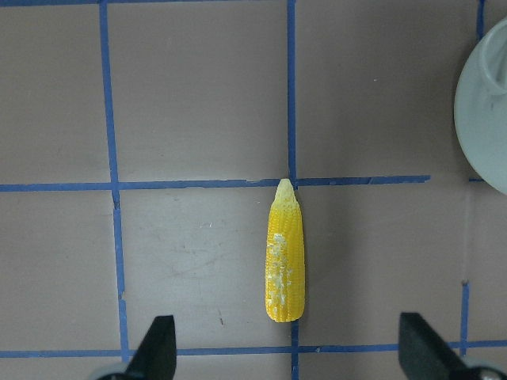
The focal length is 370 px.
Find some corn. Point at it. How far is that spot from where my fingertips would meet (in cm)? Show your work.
Where the fingertips would meet: at (284, 322), depth ~ 16.0 cm
Corn: at (286, 247), depth ~ 47.5 cm
Ahead = object depth - fingertip depth = 47.5 - 16.0 = 31.5 cm
Right of the fingertips ~ 2.6 cm
Down from the fingertips ~ 1.7 cm
Distance = sqrt(ahead**2 + right**2 + down**2) = sqrt(31.5**2 + 2.6**2 + 1.7**2) = 31.7 cm
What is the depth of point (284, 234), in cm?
47.5
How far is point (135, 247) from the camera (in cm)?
49.9
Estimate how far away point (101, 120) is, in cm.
47.8
